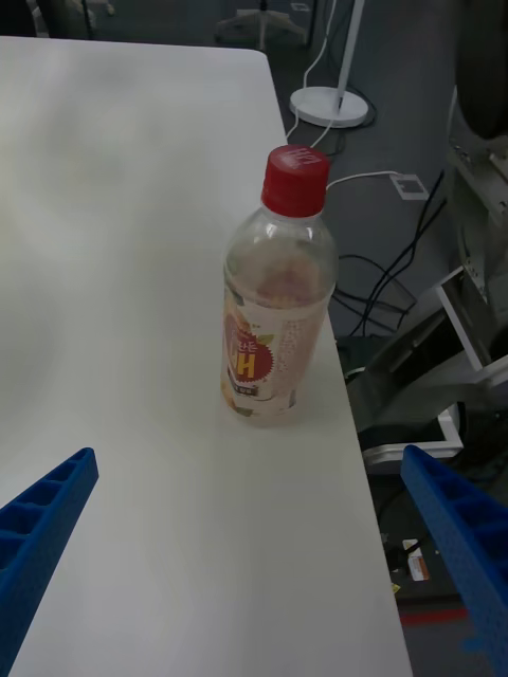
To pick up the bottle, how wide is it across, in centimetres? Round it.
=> Approximately 6 centimeters
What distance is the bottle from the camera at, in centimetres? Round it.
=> Approximately 23 centimeters
